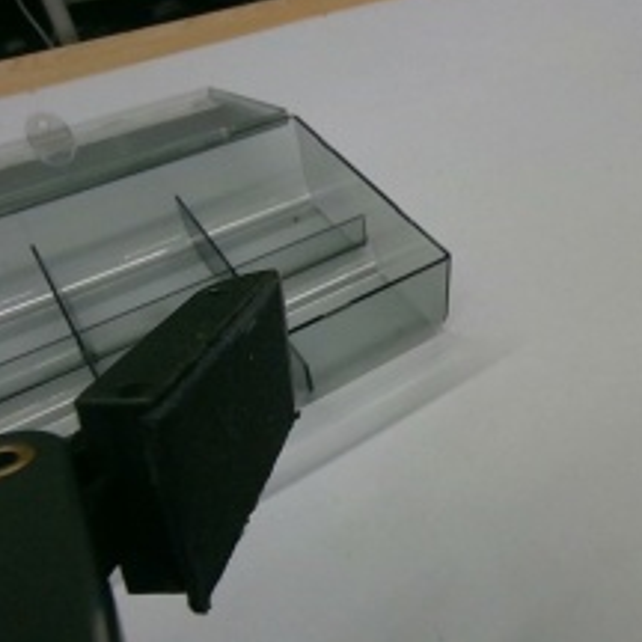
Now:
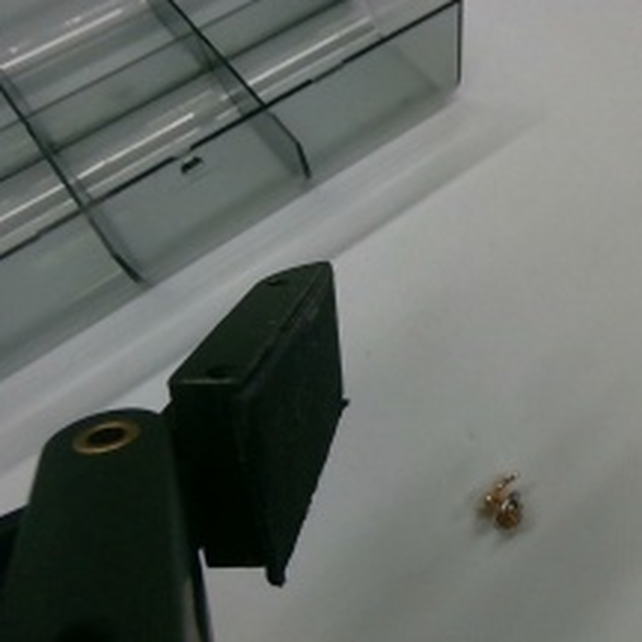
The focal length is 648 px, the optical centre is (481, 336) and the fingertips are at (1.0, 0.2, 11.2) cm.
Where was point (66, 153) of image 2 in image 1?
[105, 362]
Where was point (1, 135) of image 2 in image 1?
[54, 346]
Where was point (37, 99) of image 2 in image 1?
[88, 316]
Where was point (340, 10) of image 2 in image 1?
[350, 256]
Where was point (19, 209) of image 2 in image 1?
[53, 409]
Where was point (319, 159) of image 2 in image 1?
[321, 377]
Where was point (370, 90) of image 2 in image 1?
[372, 323]
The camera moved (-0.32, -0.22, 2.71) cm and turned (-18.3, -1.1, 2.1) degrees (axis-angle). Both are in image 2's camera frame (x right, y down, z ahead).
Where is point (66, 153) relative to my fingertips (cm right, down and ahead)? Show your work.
In image 1: (105, 362)
Lens distortion: small
Without the rotation = (105, 362) rotated by (18.3, 1.1, -2.1) degrees = (106, 165)
Parallax in x = 106 - 66 = 40 px
Pixels from centre = 106 - 481 = -375 px
Depth = (focal length × move right - pixels from centre × move ahead) / parallax = (648 × (-0.32) - (-375) × 2.71) / 40 = (-207.36 - (-1016.25)) / 40 = 808.89 / 40 = 20.2 cm
Right of the camera ≈ -13.1 cm
Down from the camera ≈ -5.8 cm
Offset = (right, down, depth) - fingertips = (-13.1, -5.8, 20.2) - (1.0, 0.2, 11.2) = (-14.1, -6.0, 9.0) cm
If I closed now, would that point be between the fingertips? no
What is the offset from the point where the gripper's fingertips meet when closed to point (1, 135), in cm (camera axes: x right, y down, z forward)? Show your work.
In image 1: (54, 346)
Lens distortion: small
Without the rotation = (54, 346) rotated by (18.3, 1.1, -2.1) degrees = (50, 150)
Parallax in x = 50 - 1 = 49 px
Pixels from centre = 50 - 481 = -431 px
Depth = (focal length × move right - pixels from centre × move ahead) / parallax = (648 × (-0.32) - (-431) × 2.71) / 49 = (-207.36 - (-1168.01)) / 49 = 960.65 / 49 = 19.6 cm
Right of the camera ≈ -14.7 cm
Down from the camera ≈ -6.2 cm
Offset = (right, down, depth) - fingertips = (-14.7, -6.2, 19.6) - (1.0, 0.2, 11.2) = (-15.7, -6.4, 8.4) cm
If I closed now, would that point be between the fingertips? no
